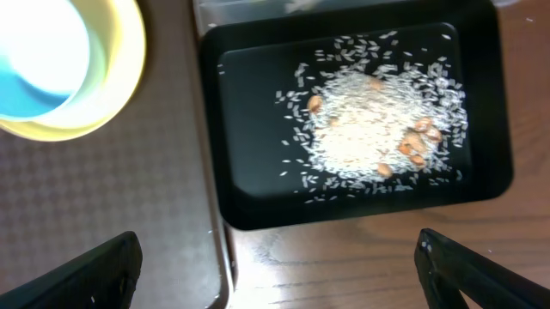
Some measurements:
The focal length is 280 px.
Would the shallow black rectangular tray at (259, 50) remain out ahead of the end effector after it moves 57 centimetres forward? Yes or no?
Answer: No.
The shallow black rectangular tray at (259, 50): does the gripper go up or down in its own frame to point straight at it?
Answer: Up.
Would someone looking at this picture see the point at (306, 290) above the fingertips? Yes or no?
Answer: No.
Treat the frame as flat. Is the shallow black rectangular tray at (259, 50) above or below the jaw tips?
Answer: Above.
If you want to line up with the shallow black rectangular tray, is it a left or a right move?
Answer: Left.
